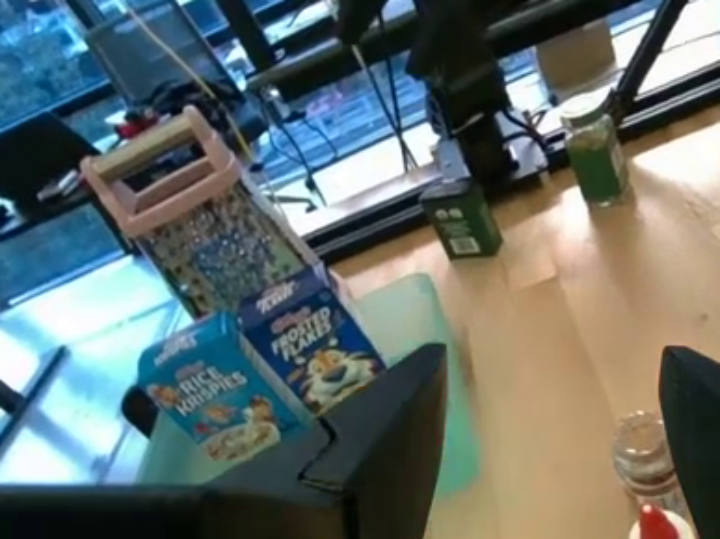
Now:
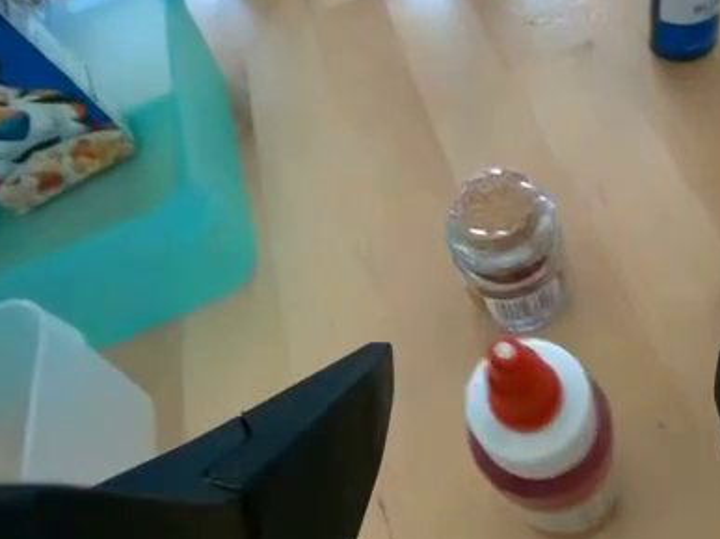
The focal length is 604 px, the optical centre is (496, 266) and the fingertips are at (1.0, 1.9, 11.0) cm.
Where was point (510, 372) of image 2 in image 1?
[650, 519]
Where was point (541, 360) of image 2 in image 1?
[668, 519]
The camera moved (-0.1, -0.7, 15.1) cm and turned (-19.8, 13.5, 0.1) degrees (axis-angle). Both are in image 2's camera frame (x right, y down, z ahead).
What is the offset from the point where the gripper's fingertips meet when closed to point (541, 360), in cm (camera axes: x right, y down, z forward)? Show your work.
Same point in image 1: (668, 519)
Lens distortion: small
Without the rotation = (668, 519) rotated by (19.8, -13.5, -0.1) degrees = (513, 291)
Shift in y = 291 - 360 = -69 px
Pixels from centre = 291 - 266 = 25 px
Depth = (focal length × move down - pixels from centre × move ahead) / shift = (604 × (-0.7) - 25 × 15.1) / (-69) = (-422.8 - 377.5) / (-69) = -800.3 / (-69) = 11.6 cm
Right of the camera = (x - centre x) × depth / focal length = (541 - 496) × 11.6 / 604 = 0.9 cm
Down from the camera = (y - centre y) × depth / focal length = (360 - 266) × 11.6 / 604 = 1.8 cm
From the fingertips = (right, down, depth) - fingertips = (0.9, 1.8, 11.6) - (1.0, 1.9, 11.0) = (-0.1, -0.1, 0.6) cm
Is that point where the fingertips would close? maybe
